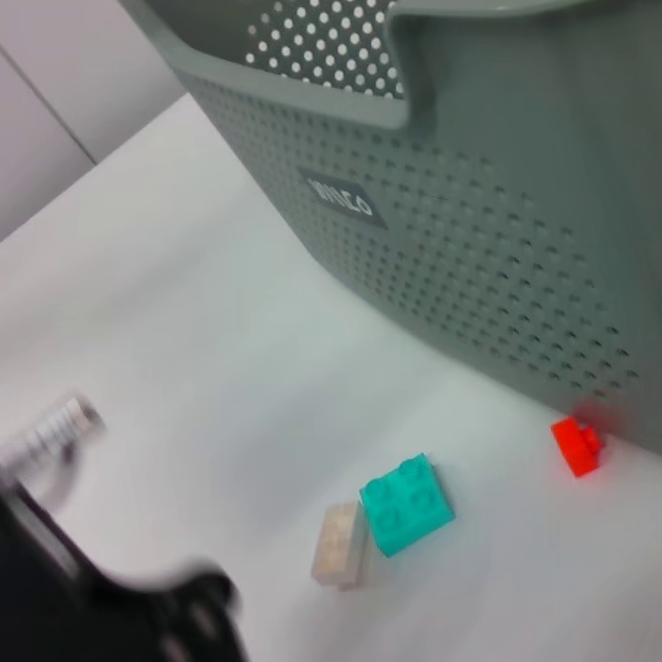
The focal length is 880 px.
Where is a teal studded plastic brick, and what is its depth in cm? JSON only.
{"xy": [408, 503], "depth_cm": 34.9}
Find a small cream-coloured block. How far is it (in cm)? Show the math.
Position in the image: (336, 547)
Edges: (335, 588), (349, 501)
Size in the image = √((349 - 335)² + (588 - 501)²) = 88 px
Real size ≈ 3.5 cm
Depth = focal length × real size / size in the image = 880 × 3.5 / 88 = 35.0 cm
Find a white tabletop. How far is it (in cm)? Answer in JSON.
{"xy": [202, 355], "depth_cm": 50.6}
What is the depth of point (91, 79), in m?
0.815
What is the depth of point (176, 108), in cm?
79.6
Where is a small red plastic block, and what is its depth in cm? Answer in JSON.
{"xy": [576, 444], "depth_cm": 32.8}
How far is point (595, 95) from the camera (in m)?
0.186
